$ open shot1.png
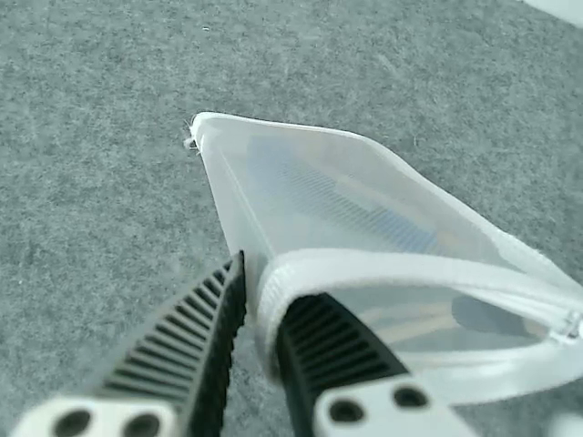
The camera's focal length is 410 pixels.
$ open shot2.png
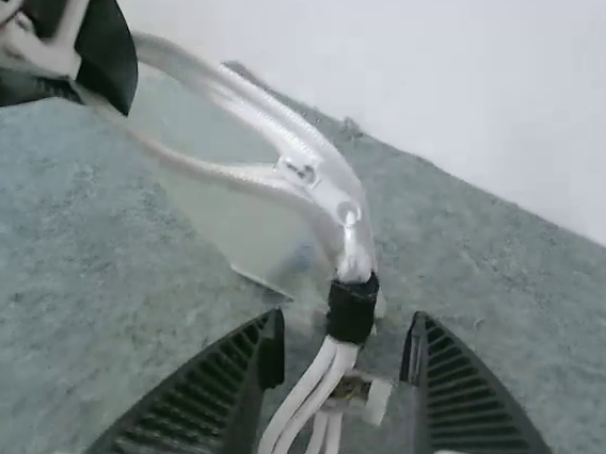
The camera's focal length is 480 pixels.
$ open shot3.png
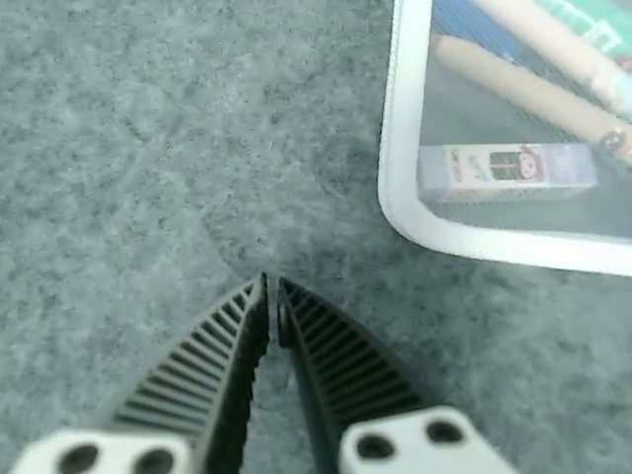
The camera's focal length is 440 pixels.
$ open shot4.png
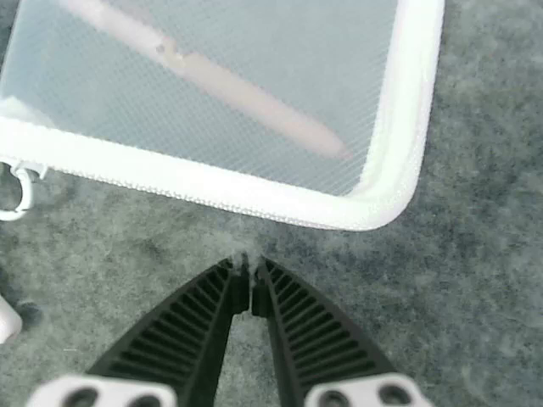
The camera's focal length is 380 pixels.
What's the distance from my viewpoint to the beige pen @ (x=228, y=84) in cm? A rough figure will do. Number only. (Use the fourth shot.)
15

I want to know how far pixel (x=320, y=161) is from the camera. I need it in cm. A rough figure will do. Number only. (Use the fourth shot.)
14

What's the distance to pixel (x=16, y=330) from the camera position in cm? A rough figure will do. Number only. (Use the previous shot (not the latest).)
14

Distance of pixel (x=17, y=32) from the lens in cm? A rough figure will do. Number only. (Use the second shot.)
14

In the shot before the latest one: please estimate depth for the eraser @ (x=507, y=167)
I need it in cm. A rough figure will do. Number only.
15

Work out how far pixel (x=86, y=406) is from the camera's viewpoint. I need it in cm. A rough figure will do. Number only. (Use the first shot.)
7

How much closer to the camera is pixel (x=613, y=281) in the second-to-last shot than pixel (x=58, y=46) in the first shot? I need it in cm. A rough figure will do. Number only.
12

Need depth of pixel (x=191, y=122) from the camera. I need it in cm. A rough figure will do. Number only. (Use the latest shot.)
14

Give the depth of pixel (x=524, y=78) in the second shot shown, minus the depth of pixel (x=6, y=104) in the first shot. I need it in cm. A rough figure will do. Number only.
13

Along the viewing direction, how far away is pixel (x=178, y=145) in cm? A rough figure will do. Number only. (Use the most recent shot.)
14

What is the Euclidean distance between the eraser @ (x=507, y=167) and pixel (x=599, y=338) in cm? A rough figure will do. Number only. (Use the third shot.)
6

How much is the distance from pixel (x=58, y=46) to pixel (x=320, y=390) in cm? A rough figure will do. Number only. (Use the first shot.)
29

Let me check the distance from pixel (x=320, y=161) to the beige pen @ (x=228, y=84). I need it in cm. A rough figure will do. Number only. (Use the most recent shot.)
5

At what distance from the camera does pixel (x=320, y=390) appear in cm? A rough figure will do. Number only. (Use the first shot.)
8

